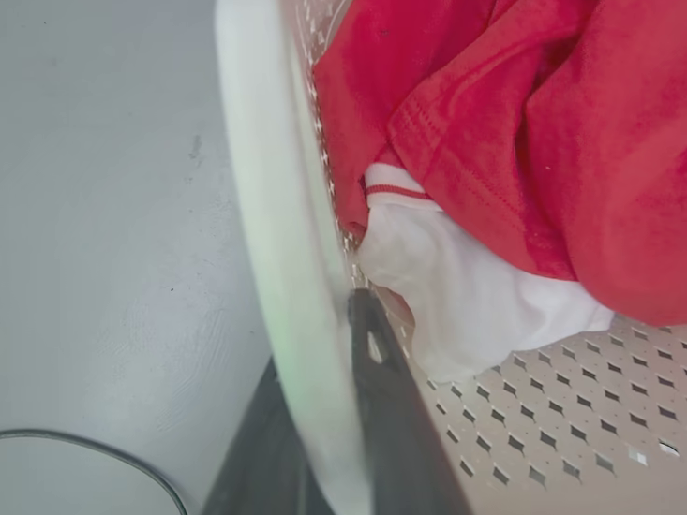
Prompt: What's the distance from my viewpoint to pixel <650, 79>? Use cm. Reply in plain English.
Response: Pixel <650, 79> has a depth from the camera of 18 cm.

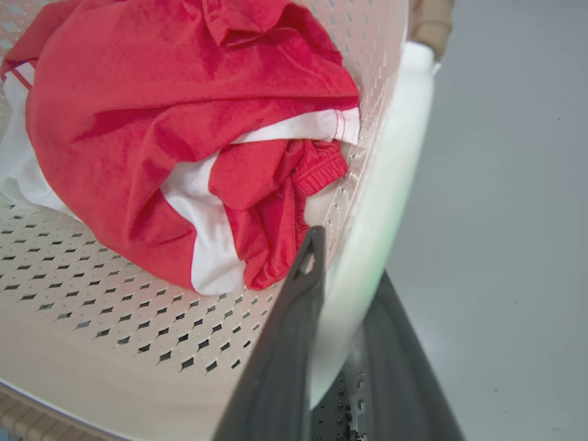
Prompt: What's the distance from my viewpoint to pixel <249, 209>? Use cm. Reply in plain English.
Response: Pixel <249, 209> has a depth from the camera of 20 cm.

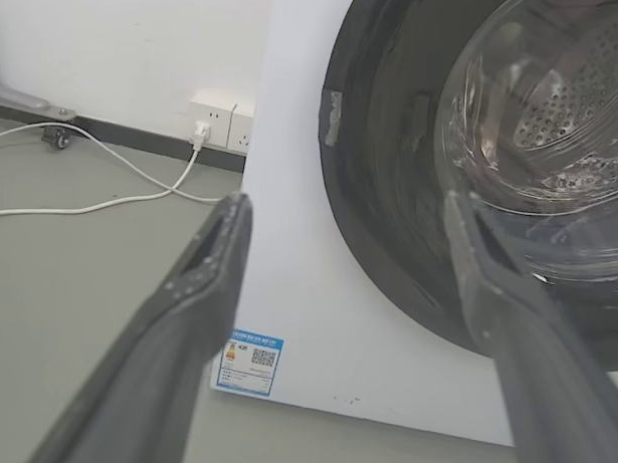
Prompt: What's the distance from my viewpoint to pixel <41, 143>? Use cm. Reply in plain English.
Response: Pixel <41, 143> has a depth from the camera of 116 cm.

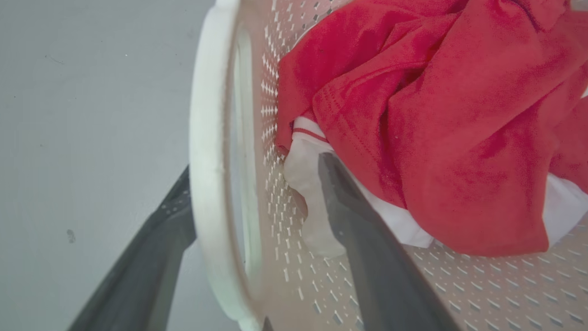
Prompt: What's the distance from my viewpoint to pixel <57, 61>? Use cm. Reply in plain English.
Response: Pixel <57, 61> has a depth from the camera of 23 cm.

